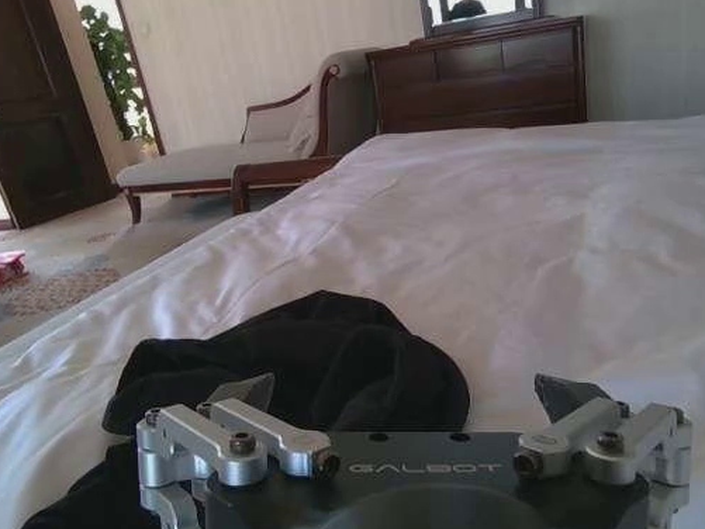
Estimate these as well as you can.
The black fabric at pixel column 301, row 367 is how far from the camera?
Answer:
0.44 meters
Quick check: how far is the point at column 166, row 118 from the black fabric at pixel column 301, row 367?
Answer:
4.38 meters
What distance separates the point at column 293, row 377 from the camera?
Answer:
0.44 meters
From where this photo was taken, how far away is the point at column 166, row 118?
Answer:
4.40 meters
